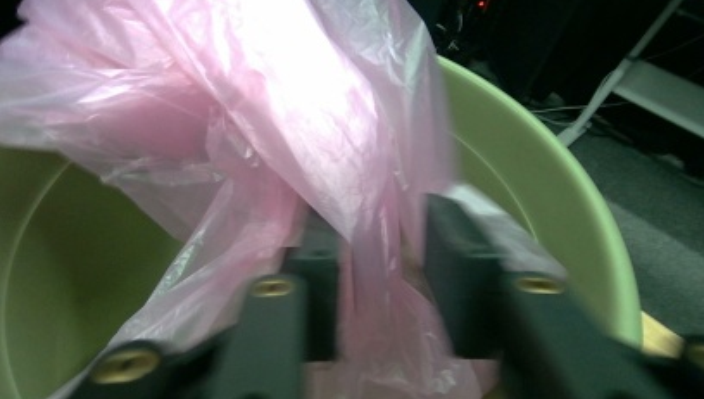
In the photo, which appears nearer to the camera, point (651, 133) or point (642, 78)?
point (642, 78)

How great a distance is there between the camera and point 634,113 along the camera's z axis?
5.503ft

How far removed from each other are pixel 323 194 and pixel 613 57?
187.6cm

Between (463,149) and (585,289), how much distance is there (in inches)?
3.64

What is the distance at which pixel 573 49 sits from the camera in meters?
1.440

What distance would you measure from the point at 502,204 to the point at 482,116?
0.045m

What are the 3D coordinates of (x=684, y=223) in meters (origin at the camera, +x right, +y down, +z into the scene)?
(1.296, 0.094, 1.457)

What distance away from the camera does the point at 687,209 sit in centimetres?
151.8

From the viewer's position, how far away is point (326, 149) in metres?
0.101

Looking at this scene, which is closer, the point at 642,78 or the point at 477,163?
the point at 477,163

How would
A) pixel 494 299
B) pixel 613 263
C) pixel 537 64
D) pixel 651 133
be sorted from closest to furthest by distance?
pixel 494 299 → pixel 613 263 → pixel 537 64 → pixel 651 133

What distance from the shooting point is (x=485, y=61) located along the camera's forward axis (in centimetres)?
191.8

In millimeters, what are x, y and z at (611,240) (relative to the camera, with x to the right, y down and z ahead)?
(89, 14, 128)

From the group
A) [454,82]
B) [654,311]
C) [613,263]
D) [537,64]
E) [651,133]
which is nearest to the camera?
[613,263]

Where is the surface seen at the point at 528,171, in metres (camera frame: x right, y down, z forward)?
(0.080, -0.012, 0.169)

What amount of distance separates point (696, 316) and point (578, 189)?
58.80 inches

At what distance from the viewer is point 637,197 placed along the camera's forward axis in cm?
151.1

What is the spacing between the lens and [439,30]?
1624mm

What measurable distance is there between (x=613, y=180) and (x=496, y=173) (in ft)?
5.616

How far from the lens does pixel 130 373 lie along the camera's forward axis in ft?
0.176

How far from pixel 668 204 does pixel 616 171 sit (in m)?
0.222

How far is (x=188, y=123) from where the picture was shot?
12.7cm

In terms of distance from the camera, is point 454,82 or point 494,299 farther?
point 454,82
